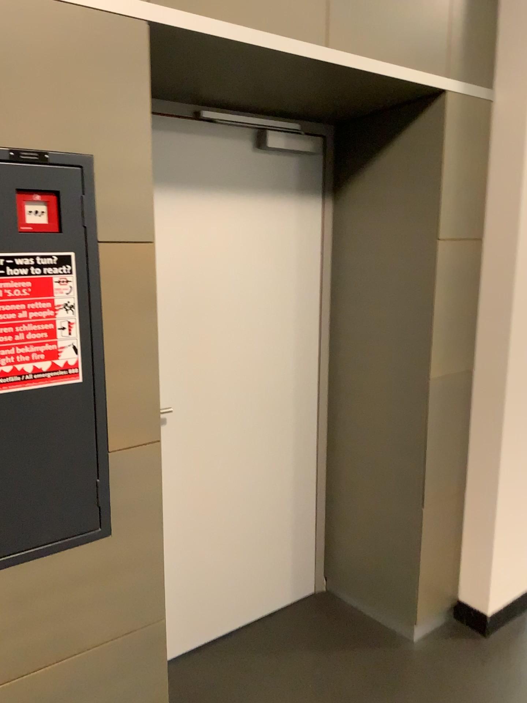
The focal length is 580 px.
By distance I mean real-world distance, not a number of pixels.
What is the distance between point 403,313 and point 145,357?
1132 millimetres

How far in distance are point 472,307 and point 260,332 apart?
806 mm

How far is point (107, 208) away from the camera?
4.34ft

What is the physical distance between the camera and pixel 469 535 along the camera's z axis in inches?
93.2

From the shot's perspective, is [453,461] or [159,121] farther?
[453,461]

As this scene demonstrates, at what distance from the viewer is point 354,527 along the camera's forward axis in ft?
8.20

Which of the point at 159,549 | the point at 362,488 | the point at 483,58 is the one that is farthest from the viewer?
the point at 362,488

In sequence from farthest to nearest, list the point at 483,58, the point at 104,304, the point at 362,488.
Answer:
the point at 362,488 → the point at 483,58 → the point at 104,304

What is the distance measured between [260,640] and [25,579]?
1.31 meters

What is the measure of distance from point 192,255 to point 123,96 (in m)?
0.76

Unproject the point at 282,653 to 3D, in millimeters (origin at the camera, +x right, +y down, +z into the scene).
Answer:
(79, 1210, 2281)

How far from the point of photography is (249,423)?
2.30 meters

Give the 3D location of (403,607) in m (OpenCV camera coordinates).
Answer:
(0.57, 1.05, 2.34)

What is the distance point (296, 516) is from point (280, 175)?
1420mm

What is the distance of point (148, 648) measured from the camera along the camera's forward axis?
1589 mm

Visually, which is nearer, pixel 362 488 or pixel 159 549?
pixel 159 549

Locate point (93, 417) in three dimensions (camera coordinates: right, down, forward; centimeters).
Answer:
(-40, 17, 139)

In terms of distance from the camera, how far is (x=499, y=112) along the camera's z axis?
6.84 feet

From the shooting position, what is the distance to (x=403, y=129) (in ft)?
6.90

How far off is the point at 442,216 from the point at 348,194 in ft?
1.40

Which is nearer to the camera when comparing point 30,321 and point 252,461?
point 30,321

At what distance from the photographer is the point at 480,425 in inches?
89.6

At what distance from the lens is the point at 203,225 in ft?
6.65
